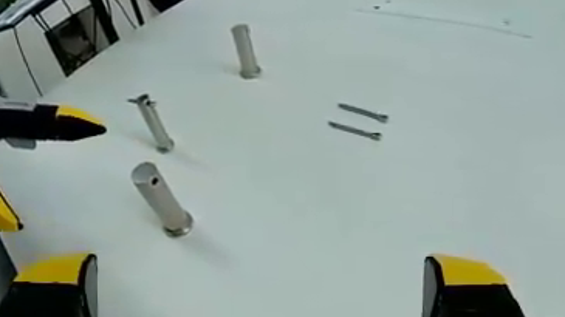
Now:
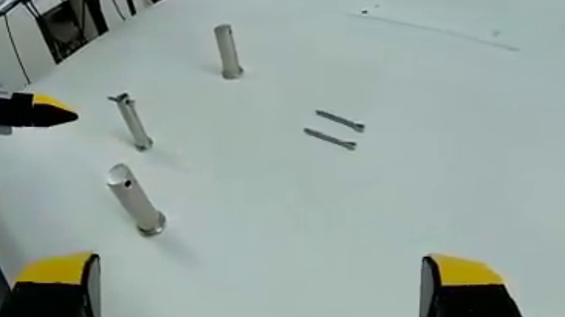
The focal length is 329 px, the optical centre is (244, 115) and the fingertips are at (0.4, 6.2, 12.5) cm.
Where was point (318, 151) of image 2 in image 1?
[342, 144]
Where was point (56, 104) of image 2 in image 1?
[81, 116]
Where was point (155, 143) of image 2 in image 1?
[176, 144]
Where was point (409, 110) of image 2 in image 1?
[428, 100]
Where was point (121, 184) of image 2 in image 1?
[147, 183]
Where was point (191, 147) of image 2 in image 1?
[211, 148]
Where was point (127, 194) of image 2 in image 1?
[154, 192]
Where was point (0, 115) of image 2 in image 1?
[23, 128]
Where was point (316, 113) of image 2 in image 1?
[339, 106]
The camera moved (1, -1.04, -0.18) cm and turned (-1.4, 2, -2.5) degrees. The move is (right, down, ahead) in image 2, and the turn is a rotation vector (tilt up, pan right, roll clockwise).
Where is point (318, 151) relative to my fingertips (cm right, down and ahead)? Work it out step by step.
Match in image 1: (342, 144)
Lens distortion: too large to triangulate
Estimated depth: about 28.1 cm
Right of the camera: about 6.5 cm
Down from the camera: about 3.1 cm
From the fingertips = (right, down, depth) - fingertips = (6.5, 3.1, 28.1) - (0.4, 6.2, 12.5) = (6.1, -3.1, 15.6) cm
Between the fingers? no
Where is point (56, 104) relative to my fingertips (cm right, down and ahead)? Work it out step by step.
Match in image 1: (81, 116)
Lens distortion: noticeable, but triangulation still works here
Without the rotation = (81, 116) rotated by (1.4, -2, 2.5) degrees = (67, 100)
Shift in x = 67 - 56 = 11 px
Pixels from centre = 67 - 244 = -177 px
Depth = (focal length * move right - pixels from centre * move ahead) / shift = (329 * 1 - (-177) * (-0.18)) / 11 = (329 - 31.86) / 11 = 297.14 / 11 = 27.0 cm
Right of the camera: about -17.4 cm
Down from the camera: about -1.1 cm
From the fingertips = (right, down, depth) - fingertips = (-17.4, -1.1, 27.0) - (0.4, 6.2, 12.5) = (-17.8, -7.3, 14.5) cm
Between the fingers? no
